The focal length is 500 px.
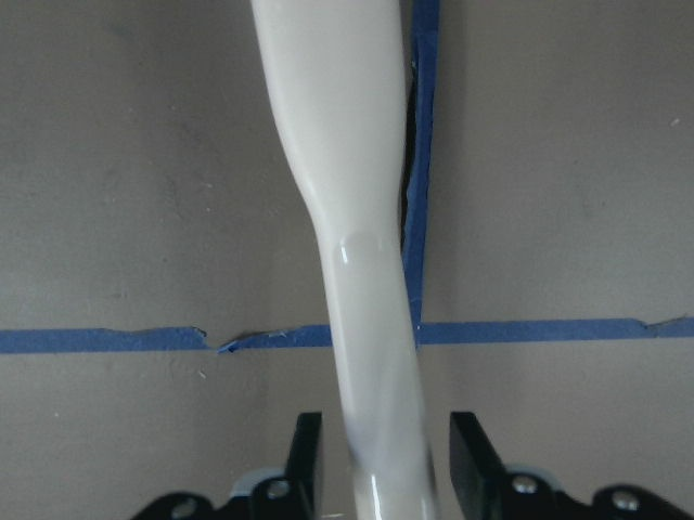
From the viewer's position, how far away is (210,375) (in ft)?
0.679

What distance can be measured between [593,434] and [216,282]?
18.7 centimetres

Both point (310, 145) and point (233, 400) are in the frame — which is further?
point (233, 400)

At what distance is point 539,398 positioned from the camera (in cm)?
22.7

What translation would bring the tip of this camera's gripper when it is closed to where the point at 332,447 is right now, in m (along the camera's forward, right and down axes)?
(0.062, -0.020, 0.025)

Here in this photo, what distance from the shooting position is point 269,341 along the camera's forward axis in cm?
20.6

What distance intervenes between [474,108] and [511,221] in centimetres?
4.8

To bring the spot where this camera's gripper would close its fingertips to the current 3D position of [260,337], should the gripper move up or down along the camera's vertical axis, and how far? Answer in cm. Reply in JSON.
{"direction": "up", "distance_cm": 2.7}

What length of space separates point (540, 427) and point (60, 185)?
22.5 cm

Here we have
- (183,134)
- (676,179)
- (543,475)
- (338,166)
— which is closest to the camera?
(338,166)

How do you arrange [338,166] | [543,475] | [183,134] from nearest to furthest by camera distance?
[338,166], [183,134], [543,475]

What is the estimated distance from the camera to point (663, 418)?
238 millimetres

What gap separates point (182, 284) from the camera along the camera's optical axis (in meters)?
0.196

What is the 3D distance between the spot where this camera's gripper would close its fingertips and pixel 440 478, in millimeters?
94

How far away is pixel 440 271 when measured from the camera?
20.6cm

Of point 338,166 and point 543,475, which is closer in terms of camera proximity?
point 338,166

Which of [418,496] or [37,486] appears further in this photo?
[37,486]

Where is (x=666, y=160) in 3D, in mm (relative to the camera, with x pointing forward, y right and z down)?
(204, 128, -39)

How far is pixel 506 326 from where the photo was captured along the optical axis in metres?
0.216

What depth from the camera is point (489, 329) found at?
216 mm

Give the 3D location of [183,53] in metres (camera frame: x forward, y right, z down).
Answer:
(0.175, -0.059, -0.071)

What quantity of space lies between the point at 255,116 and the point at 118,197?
5.9 centimetres

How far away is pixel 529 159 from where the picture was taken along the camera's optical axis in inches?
7.80

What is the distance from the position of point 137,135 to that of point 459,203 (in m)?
0.124

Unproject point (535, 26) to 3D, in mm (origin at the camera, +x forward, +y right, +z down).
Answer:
(185, 67, -85)

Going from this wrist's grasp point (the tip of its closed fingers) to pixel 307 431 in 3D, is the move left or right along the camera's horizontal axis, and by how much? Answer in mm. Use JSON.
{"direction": "left", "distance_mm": 24}

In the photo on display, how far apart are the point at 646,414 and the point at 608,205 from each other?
0.348ft
